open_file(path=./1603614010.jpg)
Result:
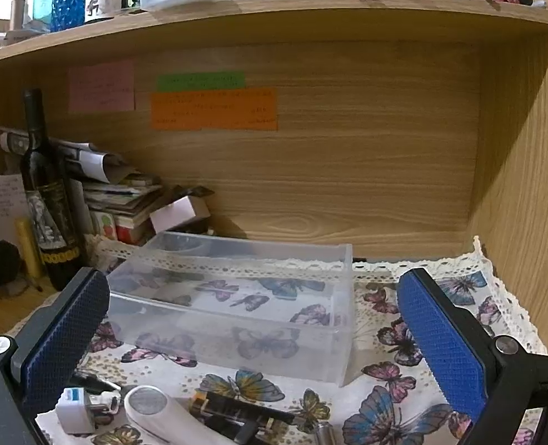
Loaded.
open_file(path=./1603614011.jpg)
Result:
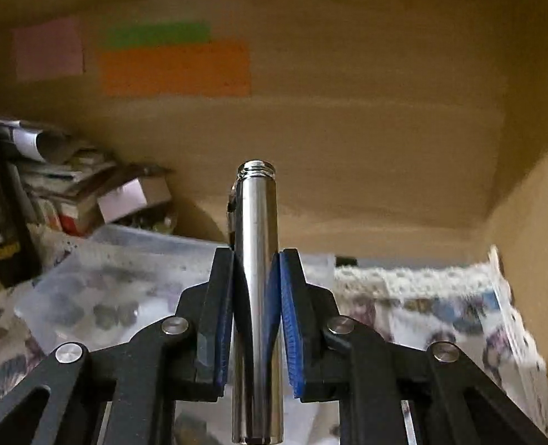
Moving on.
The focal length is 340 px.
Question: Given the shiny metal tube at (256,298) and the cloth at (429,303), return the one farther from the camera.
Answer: The cloth.

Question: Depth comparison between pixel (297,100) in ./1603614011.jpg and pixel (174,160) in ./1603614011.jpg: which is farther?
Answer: Pixel (174,160) in ./1603614011.jpg.

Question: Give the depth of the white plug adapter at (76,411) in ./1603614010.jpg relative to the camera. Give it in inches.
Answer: Approximately 8.7 inches.

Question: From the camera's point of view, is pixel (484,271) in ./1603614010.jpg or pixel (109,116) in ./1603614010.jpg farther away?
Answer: Pixel (109,116) in ./1603614010.jpg.

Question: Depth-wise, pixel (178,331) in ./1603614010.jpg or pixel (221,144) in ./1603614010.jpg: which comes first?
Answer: Pixel (178,331) in ./1603614010.jpg.

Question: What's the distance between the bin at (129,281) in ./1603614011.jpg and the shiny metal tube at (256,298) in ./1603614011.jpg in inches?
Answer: Approximately 13.1 inches.

